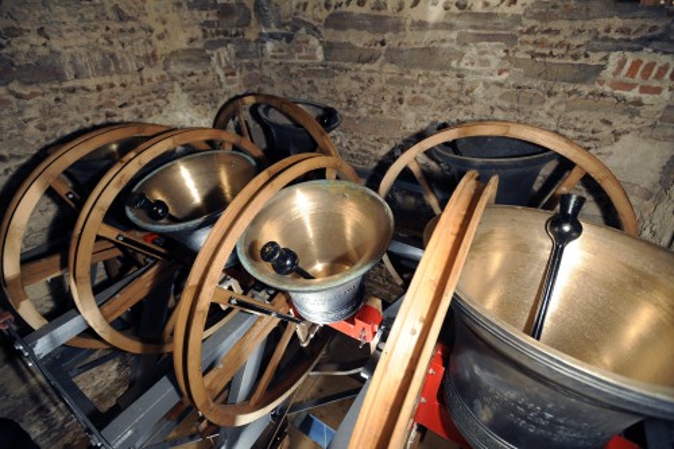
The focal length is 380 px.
> Need depth of the wooden wheel located at (209, 294) from the camera. [m] No need to be exact.
1.6 meters
> Need depth of the red metal bracket located at (436, 402) from the camera. [m] No need to be exact.
1.8 meters
> Need depth of the bell rim located at (321, 281) from the camera. [m] No need to be exact.
1.6 meters
> Need depth of the metal rod located at (561, 239) from the camera. [m] No need to be exact.
1.5 meters
